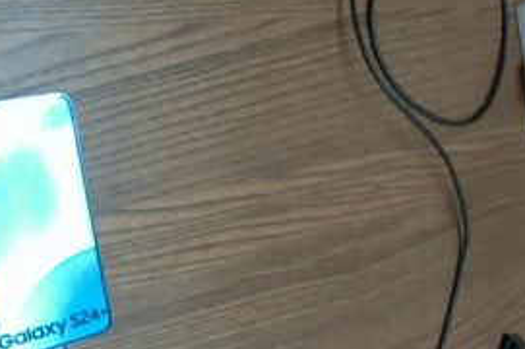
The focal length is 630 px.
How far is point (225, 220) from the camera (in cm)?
46.4
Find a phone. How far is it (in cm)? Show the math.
Location: (14, 134)
Edges: (7, 100), (53, 348)
Size in the image = sqrt((53 - 7)^2 + (348 - 100)^2) = 252 px
Real size: about 15.7 cm
Distance = focal length * real size / size in the image = 630 * 15.7 / 252 = 39.2 cm
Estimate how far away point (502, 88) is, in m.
0.61
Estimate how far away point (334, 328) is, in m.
0.51
